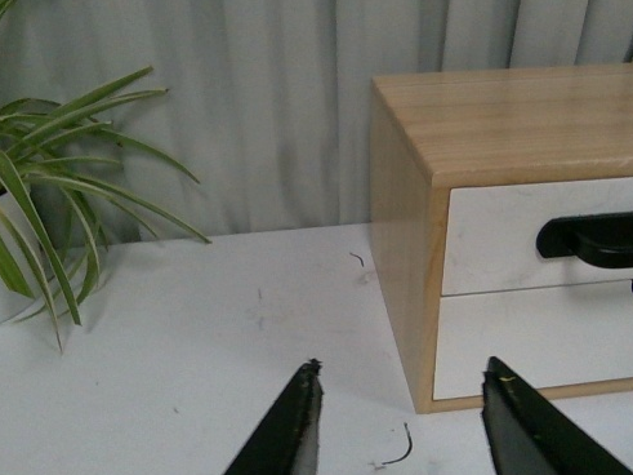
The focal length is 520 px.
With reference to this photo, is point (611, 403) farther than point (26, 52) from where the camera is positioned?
No

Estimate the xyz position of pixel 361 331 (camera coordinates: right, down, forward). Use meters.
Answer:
(0.044, 0.090, 0.493)

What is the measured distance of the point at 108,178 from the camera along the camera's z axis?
61.0cm

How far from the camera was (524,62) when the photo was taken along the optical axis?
56.7 cm

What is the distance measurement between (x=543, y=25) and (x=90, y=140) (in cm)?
51.1

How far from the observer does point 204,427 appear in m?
0.403

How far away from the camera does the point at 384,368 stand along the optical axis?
0.447 meters

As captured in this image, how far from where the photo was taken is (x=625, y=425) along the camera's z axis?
37.9cm

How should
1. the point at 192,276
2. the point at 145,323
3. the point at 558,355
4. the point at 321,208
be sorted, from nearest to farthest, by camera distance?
1. the point at 558,355
2. the point at 145,323
3. the point at 192,276
4. the point at 321,208

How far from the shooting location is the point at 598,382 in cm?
39.9

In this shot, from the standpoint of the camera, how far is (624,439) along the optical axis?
0.368m

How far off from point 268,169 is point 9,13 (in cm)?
29.8

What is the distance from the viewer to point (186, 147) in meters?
0.603

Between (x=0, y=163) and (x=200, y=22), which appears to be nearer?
(x=0, y=163)

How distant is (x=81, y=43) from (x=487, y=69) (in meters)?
0.438

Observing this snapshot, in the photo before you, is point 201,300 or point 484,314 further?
point 201,300

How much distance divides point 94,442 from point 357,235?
1.228 feet

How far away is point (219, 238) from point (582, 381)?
1.454ft

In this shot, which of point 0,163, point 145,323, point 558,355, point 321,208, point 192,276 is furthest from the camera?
point 321,208

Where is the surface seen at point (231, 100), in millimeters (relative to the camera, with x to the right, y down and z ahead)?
(-94, -152, 579)

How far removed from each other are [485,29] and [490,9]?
0.065ft

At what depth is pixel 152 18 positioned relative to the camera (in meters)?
0.532

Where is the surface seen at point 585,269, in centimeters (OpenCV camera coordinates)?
(18.3, 2.1, 34.0)
